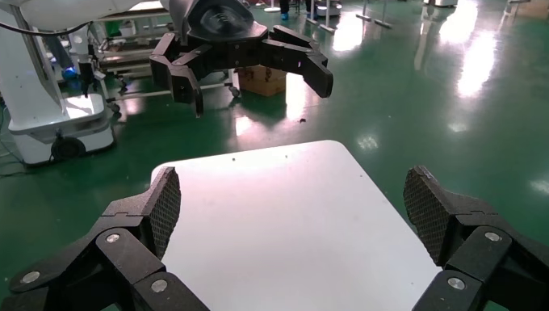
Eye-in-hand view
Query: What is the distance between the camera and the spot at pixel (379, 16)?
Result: ~17.0 ft
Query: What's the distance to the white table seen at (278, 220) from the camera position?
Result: ~2.6 ft
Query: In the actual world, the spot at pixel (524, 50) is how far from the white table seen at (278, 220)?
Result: ~13.7 ft
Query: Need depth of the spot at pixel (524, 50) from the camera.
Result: ~12.4 ft
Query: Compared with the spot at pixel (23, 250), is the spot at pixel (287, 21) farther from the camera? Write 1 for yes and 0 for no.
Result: 1
